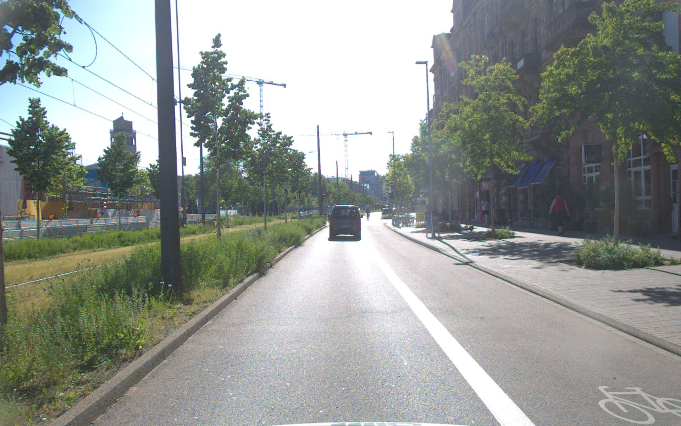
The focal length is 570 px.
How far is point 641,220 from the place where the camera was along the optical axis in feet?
72.7

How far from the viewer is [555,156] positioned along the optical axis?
98.6 ft

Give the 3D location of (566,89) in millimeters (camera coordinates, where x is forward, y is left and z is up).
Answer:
(15730, -6066, 3149)

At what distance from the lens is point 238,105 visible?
589 inches

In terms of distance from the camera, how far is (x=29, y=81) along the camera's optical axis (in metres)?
5.70

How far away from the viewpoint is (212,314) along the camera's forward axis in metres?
8.21

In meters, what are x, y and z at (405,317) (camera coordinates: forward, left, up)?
(8.29, -0.86, -1.48)

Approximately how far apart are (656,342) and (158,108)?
27.9ft

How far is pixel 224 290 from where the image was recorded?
34.5 feet

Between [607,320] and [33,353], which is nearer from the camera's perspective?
[33,353]

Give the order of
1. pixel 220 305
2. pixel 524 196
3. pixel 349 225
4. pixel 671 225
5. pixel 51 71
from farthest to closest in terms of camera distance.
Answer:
pixel 524 196 > pixel 349 225 > pixel 671 225 > pixel 220 305 > pixel 51 71

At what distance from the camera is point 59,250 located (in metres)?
23.1

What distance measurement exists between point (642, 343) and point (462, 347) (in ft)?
6.84

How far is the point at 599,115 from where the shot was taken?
13.6m

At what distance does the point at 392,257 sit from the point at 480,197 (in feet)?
95.4

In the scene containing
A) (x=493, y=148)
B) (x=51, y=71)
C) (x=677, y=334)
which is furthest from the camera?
(x=493, y=148)

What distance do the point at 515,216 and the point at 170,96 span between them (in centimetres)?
3128

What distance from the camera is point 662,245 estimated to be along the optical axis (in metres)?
16.6

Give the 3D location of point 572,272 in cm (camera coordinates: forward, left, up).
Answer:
(1271, -504, -133)

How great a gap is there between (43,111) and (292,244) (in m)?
12.4

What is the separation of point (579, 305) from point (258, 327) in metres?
5.01

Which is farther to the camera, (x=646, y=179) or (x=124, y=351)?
(x=646, y=179)

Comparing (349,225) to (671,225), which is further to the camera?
(349,225)
